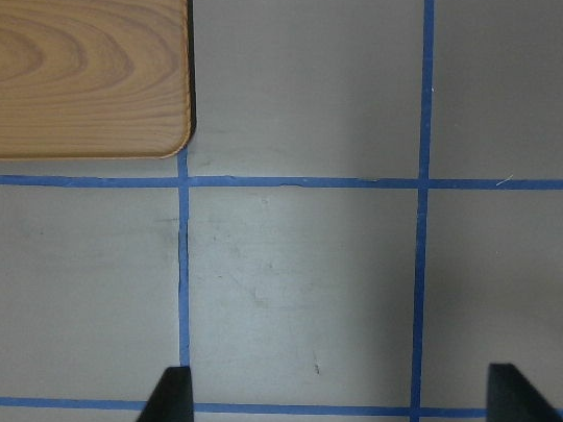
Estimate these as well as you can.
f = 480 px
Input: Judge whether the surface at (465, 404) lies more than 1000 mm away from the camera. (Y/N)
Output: N
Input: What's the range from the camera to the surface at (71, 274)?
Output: 511 mm
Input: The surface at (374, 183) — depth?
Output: 480 mm
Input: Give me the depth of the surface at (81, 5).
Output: 477 mm
